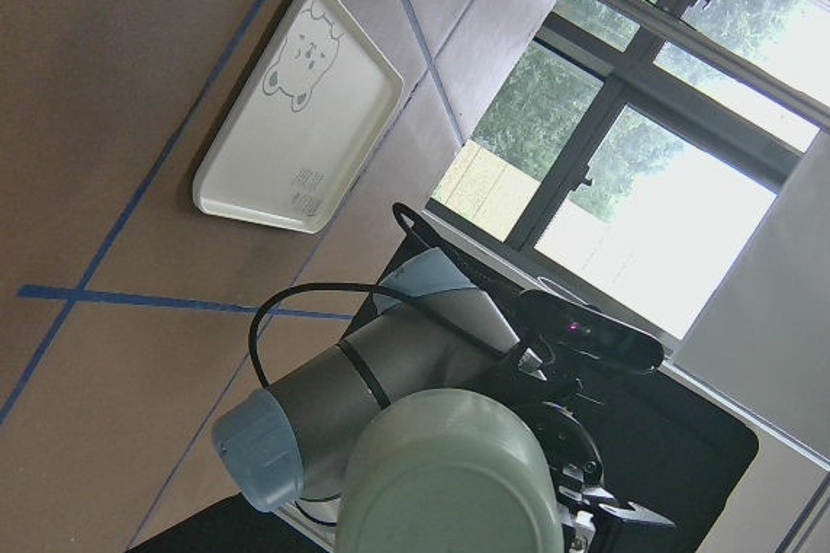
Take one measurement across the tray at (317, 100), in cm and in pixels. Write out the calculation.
Actual size ~ 22.3 cm
Edges: (249, 221), (359, 28)
Size in the image = sqrt((359 - 249)**2 + (221 - 28)**2) = 222 px
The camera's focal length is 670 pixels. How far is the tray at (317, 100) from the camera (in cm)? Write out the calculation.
Distance = focal length * actual size / size in the image = 670 * 22.3 / 222 = 67.3 cm
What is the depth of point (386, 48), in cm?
76.1
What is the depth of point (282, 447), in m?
0.42
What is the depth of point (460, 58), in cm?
100.2
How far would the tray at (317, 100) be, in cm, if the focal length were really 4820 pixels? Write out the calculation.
Distance = focal length * actual size / size in the image = 4820 * 22.3 / 222 = 484.2 cm
